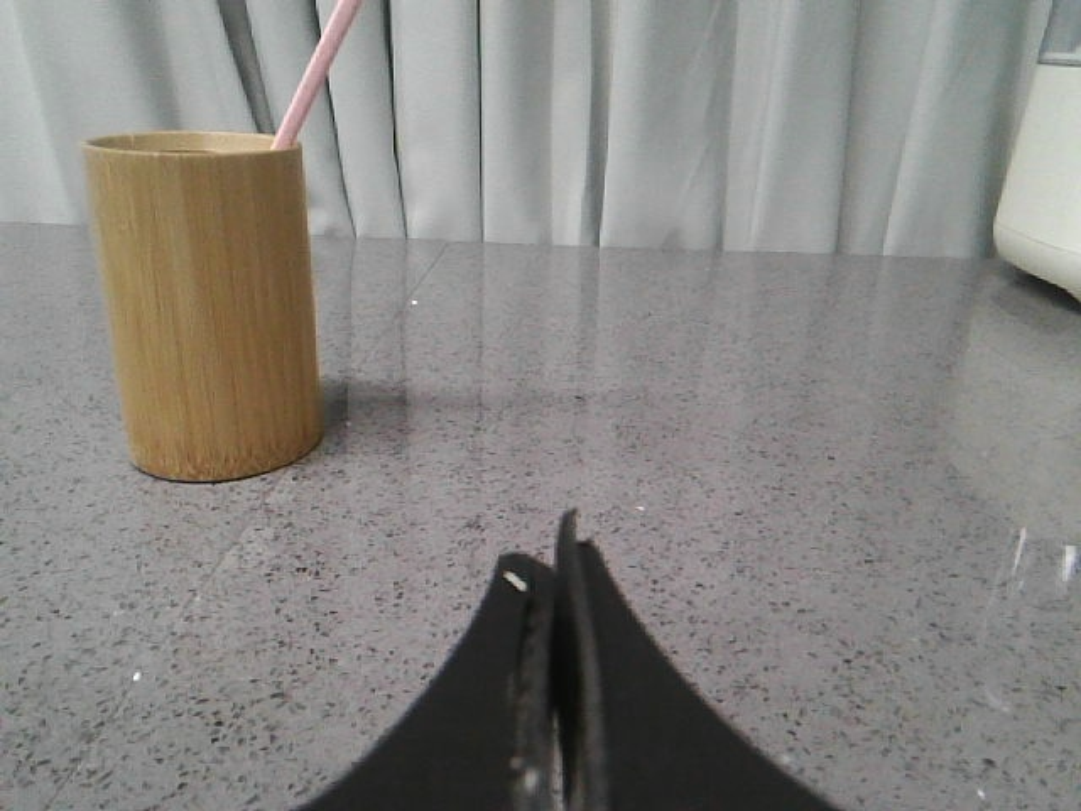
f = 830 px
If I'm looking through this camera, how far away is the holder, in cm? No need to be exact. Write numbers in words.
Thirty-one centimetres.
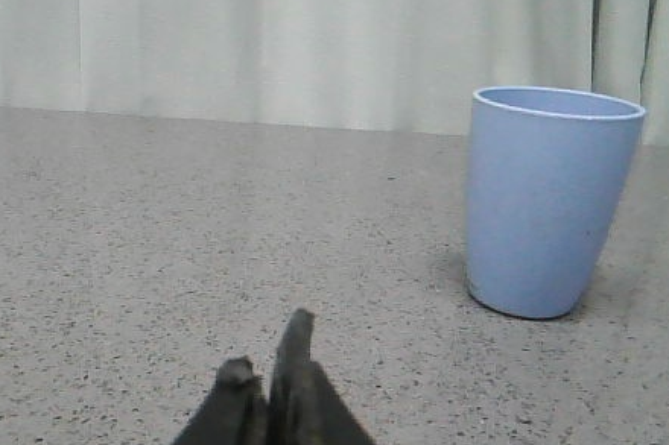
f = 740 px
If I'm looking through this camera, how far away is the blue cup, in cm? No need to be exact. Write numbers in words.
Thirty-four centimetres.
